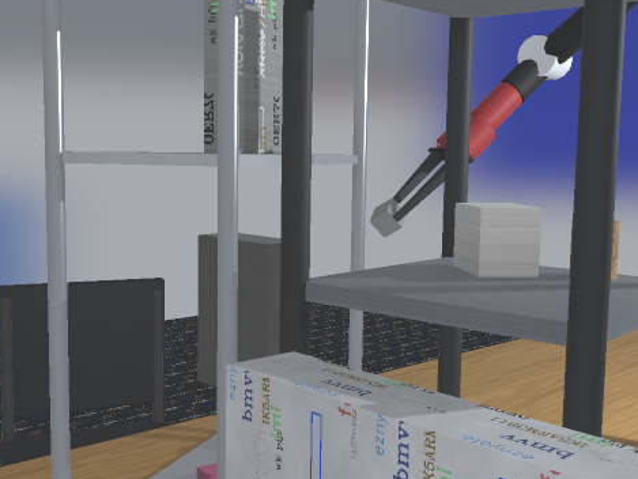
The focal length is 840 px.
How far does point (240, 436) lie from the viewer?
504 millimetres

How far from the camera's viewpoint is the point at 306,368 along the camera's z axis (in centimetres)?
50.4

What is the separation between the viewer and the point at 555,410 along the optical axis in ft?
3.605

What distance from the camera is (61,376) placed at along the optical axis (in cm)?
67.7

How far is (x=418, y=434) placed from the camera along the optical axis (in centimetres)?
39.9

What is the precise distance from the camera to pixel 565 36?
1.134m

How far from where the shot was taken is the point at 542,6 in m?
0.672

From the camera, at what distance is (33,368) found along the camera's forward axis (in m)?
2.110

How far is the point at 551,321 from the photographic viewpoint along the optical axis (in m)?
0.478
